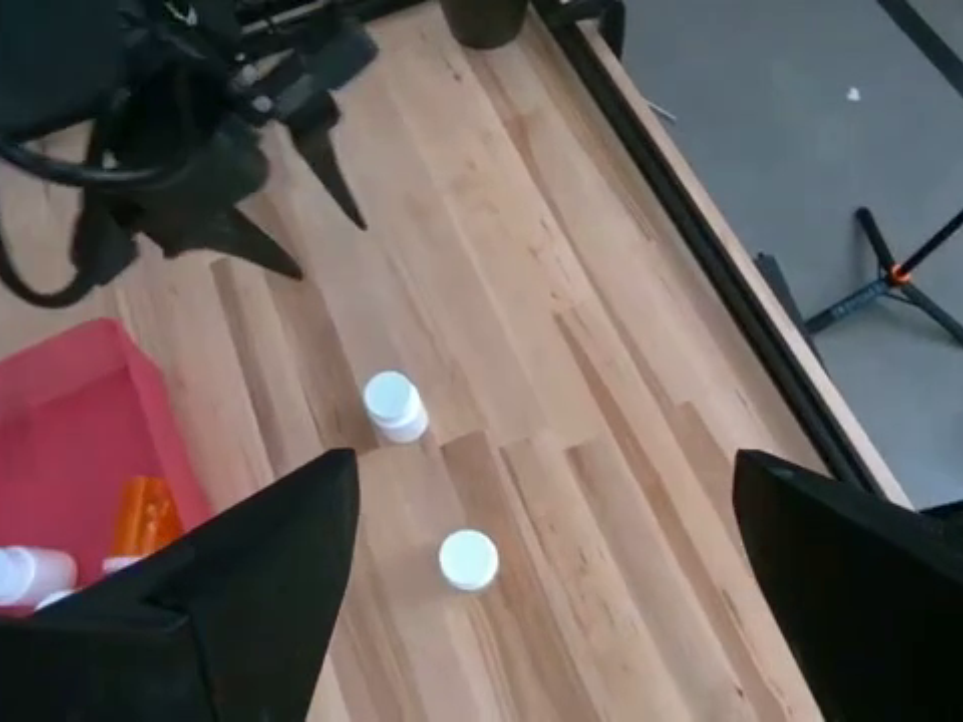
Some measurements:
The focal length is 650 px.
How far ahead of your fingertips is the bottle seen at (392, 398), counting only the way the gripper faces (m)? Tell me briefly.

0.340 metres from the fingertips.

Before grasping the bottle seen at (392, 398), should you move the gripper right? (Y/N)

N

